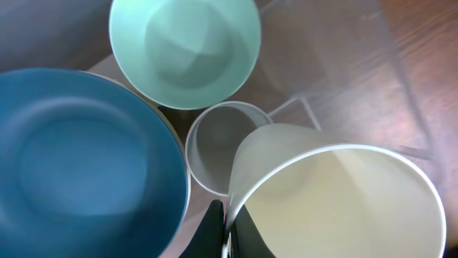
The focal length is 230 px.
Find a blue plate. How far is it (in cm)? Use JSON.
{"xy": [94, 180], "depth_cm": 24.4}
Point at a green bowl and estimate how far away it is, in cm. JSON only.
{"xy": [187, 41], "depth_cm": 23.8}
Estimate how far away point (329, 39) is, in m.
0.273
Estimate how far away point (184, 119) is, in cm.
26.6
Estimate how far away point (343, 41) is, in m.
0.275
